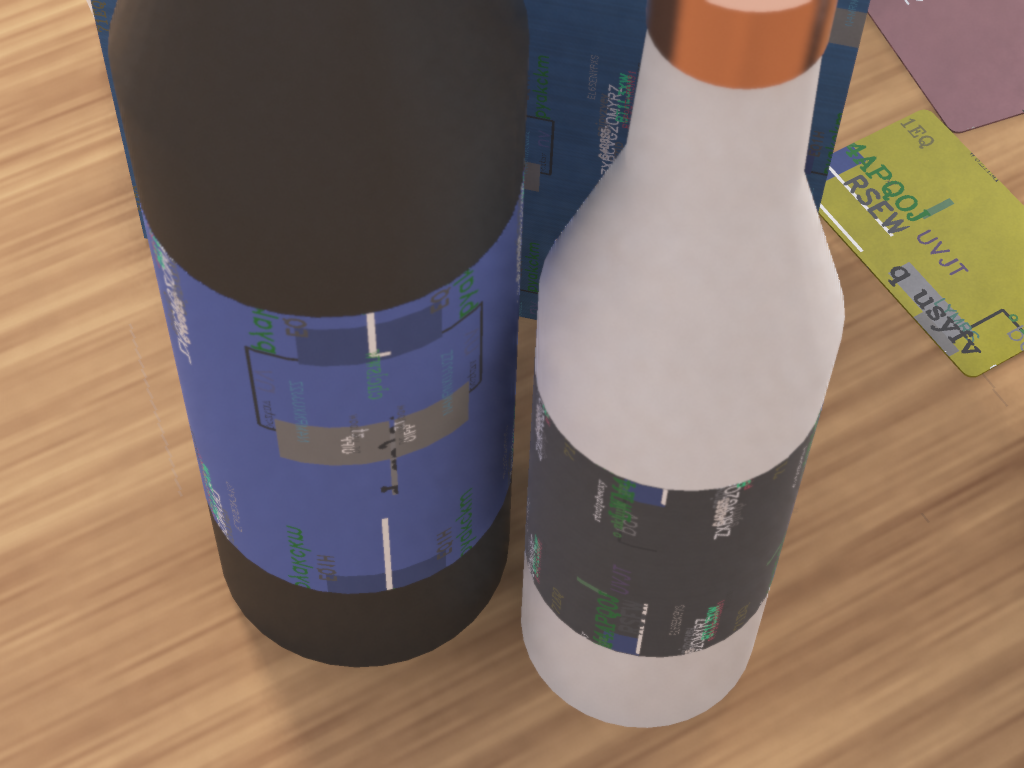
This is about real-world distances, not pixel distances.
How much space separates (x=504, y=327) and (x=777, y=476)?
0.06 meters

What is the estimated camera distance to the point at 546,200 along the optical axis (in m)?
0.49

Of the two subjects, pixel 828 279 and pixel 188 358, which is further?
pixel 188 358

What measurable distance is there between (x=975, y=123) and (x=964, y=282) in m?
0.06

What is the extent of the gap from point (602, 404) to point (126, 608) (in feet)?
0.59

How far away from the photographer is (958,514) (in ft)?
1.66

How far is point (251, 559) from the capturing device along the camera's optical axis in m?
0.45

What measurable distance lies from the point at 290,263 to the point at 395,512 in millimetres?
92

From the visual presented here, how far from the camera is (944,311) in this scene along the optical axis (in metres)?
0.54

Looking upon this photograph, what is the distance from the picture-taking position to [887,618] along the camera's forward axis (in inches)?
19.18

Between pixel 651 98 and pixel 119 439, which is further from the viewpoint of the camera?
pixel 119 439

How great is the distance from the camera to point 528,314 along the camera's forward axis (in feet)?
1.76

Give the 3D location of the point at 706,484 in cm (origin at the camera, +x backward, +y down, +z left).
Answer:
(-37.2, 2.0, -3.8)

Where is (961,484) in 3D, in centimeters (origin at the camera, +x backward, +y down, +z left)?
(-51.0, 2.7, -12.1)

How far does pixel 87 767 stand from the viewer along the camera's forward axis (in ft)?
1.51

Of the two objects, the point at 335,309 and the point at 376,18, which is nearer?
the point at 376,18

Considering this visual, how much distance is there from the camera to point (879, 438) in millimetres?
518

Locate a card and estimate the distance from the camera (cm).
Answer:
(935, 236), 55.6 cm
